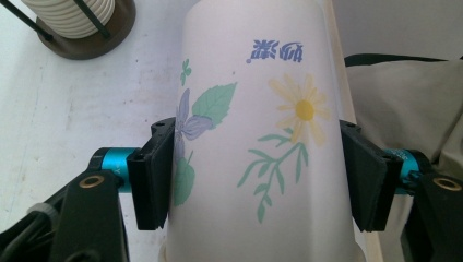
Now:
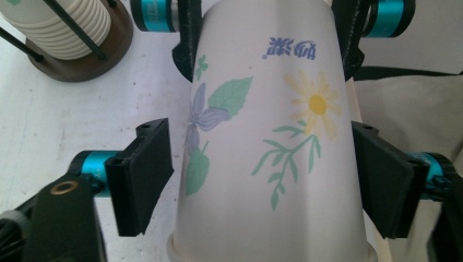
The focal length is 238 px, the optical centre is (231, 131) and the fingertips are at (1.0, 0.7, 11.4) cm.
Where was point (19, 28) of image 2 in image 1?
[30, 7]
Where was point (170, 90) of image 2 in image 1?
[170, 66]
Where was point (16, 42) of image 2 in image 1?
[28, 20]
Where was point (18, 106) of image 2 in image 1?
[29, 82]
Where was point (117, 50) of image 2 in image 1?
[120, 30]
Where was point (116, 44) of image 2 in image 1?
[120, 23]
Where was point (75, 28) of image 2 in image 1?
[83, 7]
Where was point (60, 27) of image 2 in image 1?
[68, 6]
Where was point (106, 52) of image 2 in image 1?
[110, 32]
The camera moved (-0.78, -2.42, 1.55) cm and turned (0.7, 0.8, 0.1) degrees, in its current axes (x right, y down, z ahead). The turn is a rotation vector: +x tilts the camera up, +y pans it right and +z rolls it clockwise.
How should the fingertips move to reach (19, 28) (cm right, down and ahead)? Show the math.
In image 1: (30, 7)
Lens distortion: small, but the shift is too small to rely on once the turn is undone
Depth by eye ≈ 19.8 cm
Right of the camera ≈ -17.8 cm
Down from the camera ≈ -8.6 cm
From the fingertips = (right, down, depth) − fingertips = (-17.8, -8.6, 19.8) − (1.0, 0.7, 11.4) = (-18.8, -9.3, 8.4) cm
Between the fingers? no
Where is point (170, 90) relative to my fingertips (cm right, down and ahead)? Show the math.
In image 1: (170, 66)
Lens distortion: small
With the camera's turn undone = (170, 66) rotated by (-0.7, -0.8, -0.1) degrees = (167, 69)
Parallax in y = 69 − 90 = -21 px
Pixels from centre = 69 − 131 = -62 px
Depth = (focal length × move down − pixels from centre × move ahead) / parallax = (238 × (-2.42) − (-62) × 1.55) / (-21) = (-575.96 − (-96.1)) / (-21) = -479.86 / (-21) = 22.9 cm
Right of the camera = (x − centre x) × depth / focal length = (170 − 231) × 22.9 / 238 = -5.9 cm
Down from the camera = (y − centre y) × depth / focal length = (90 − 131) × 22.9 / 238 = -3.9 cm
From the fingertips = (right, down, depth) − fingertips = (-5.9, -3.9, 22.9) − (1.0, 0.7, 11.4) = (-6.9, -4.6, 11.5) cm
Between the fingers? no
